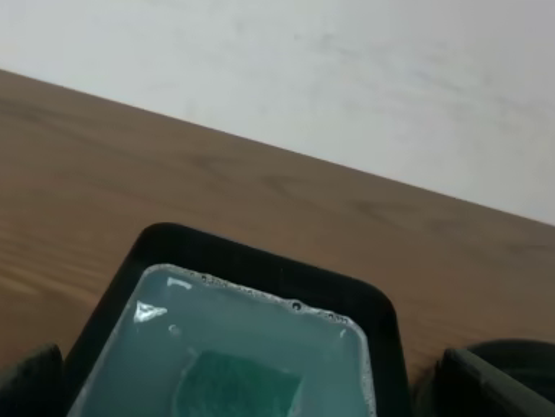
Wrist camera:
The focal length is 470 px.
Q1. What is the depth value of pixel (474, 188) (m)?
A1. roughly 0.658 m

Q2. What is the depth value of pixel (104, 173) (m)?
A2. roughly 0.454 m

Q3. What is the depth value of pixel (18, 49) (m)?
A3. roughly 0.568 m

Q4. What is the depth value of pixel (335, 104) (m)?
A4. roughly 0.600 m

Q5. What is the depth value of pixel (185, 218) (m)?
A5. roughly 0.433 m

